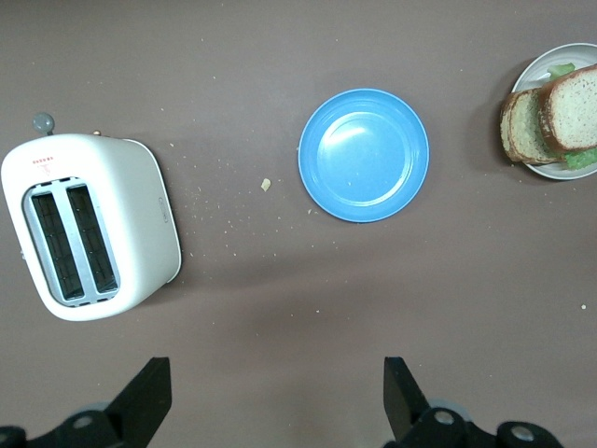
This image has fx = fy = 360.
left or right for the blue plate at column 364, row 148 Right.
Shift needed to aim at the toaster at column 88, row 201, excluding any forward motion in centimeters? Left: 25 centimetres, up: 7 centimetres.
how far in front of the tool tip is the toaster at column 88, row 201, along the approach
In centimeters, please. 27 centimetres.
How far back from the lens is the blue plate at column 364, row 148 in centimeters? 56 centimetres.
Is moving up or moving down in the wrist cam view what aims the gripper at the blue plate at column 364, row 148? Up.
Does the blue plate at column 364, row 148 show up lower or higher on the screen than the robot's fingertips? Higher.
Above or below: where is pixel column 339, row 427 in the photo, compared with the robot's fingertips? Below.
